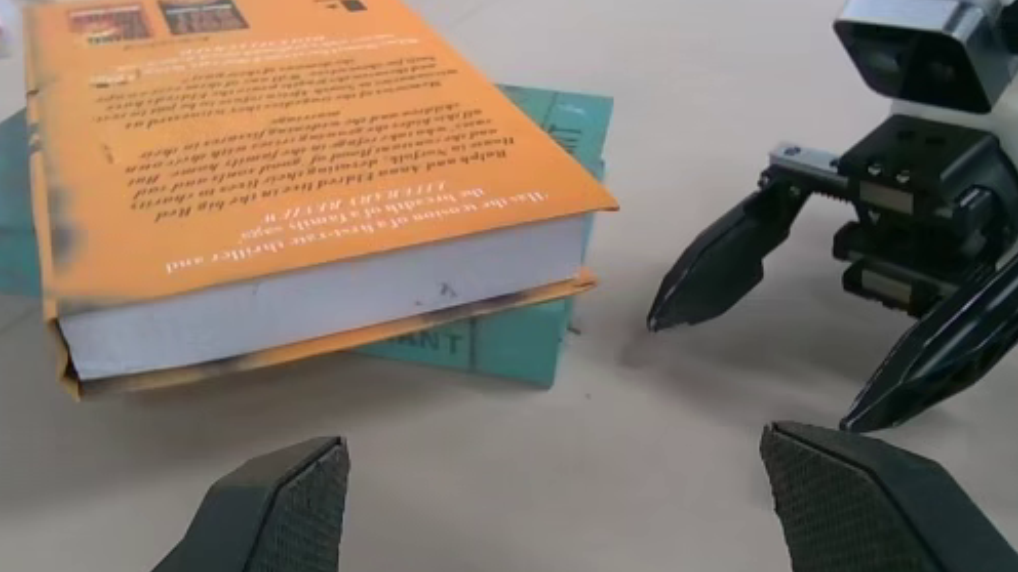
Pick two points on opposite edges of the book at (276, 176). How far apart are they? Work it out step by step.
Physical size ≈ 15.1 cm
Endpoints: (34, 200), (559, 149)
Size in pixels = √((559 − 34)² + (200 − 149)²) = 527 px
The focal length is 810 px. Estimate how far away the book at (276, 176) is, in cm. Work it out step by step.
Distance = focal length × physical size ÷ size in pixels = 810 × 15.1 ÷ 527 = 23.2 cm
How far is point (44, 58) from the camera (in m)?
0.28
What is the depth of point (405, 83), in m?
0.28
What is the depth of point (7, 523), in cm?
20.6
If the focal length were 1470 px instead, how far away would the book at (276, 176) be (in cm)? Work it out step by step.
Distance = focal length × physical size ÷ size in pixels = 1470 × 15.1 ÷ 527 = 42.1 cm
